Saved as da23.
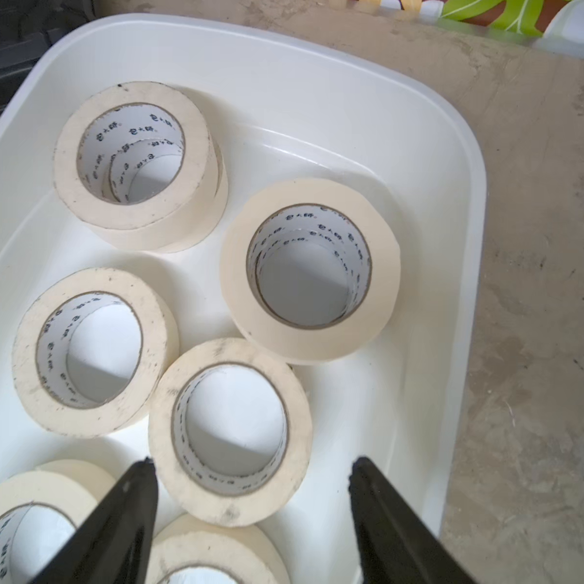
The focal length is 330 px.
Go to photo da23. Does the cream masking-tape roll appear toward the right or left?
Left.
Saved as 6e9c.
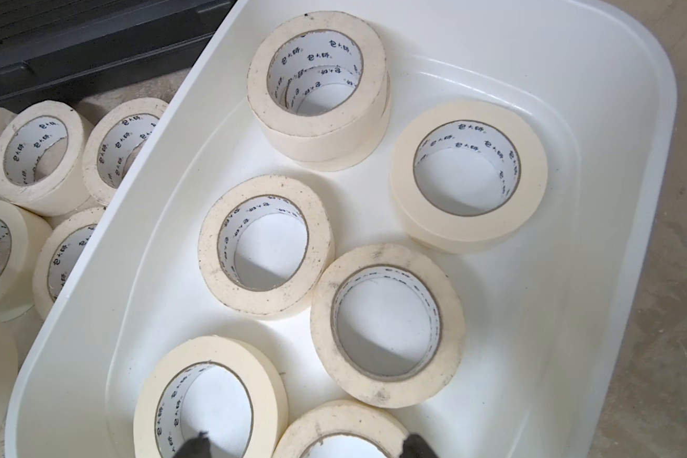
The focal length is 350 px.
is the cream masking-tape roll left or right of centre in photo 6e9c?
Right.
